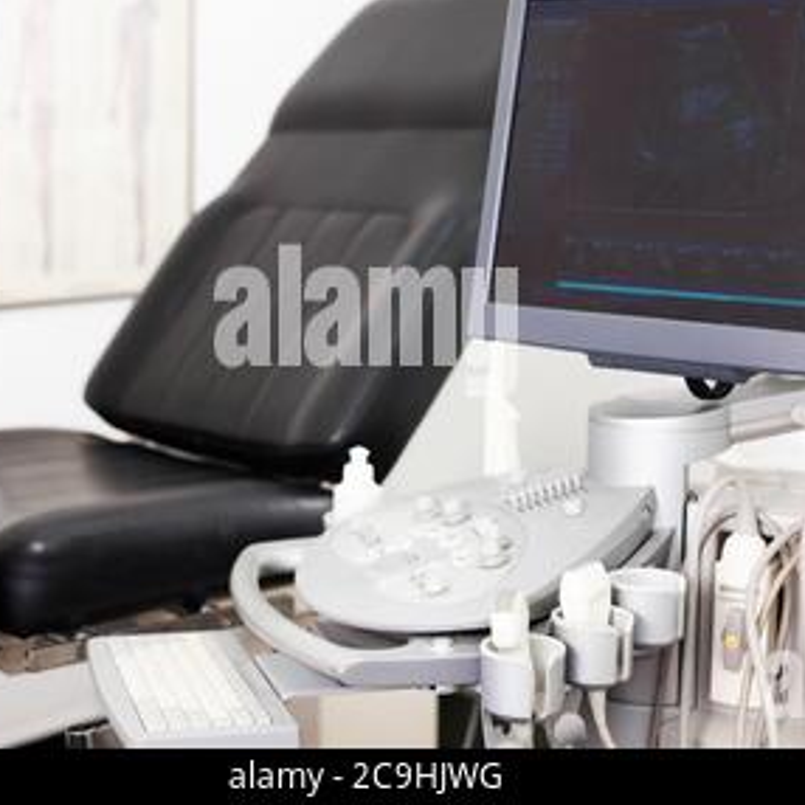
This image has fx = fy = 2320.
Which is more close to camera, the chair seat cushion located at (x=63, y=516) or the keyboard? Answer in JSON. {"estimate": "keyboard"}
